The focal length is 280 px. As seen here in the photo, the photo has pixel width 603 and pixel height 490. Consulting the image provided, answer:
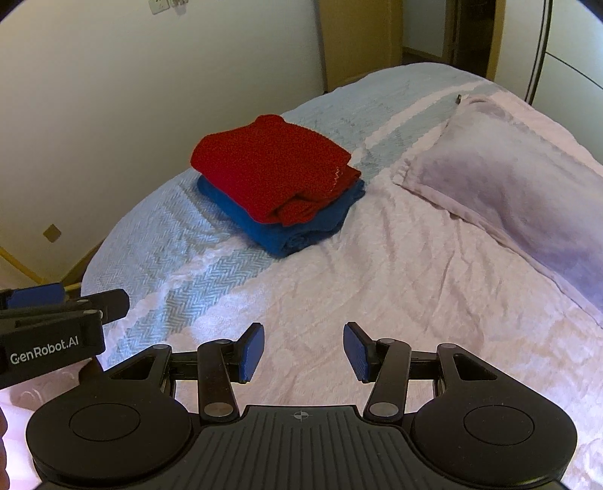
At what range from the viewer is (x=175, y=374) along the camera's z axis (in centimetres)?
8.2

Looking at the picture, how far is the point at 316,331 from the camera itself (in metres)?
0.433

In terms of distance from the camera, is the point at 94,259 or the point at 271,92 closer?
the point at 94,259

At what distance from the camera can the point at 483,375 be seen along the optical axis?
2.66 inches

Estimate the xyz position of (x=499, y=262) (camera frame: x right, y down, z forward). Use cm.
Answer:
(38.4, 0.5, 44.9)

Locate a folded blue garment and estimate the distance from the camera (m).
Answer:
[285, 230], 0.484 m

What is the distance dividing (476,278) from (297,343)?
34.2 centimetres

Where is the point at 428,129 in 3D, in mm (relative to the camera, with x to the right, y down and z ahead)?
(345, -361, 656)

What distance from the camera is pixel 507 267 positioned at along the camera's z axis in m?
0.441

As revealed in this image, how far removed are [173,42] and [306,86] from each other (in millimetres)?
1024

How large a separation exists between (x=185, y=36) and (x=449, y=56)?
10.209 ft

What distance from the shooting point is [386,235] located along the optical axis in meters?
0.518

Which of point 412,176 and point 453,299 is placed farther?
point 412,176

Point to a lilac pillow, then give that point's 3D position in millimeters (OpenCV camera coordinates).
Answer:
(508, 189), at (419, -145, 444)

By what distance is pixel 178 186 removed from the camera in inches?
24.07

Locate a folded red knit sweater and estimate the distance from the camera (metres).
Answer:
[271,169], 0.468 metres

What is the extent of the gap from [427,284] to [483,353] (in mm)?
160

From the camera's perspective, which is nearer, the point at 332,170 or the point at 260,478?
the point at 260,478

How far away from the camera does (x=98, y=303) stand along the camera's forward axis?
5.12 inches

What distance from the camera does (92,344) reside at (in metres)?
0.113
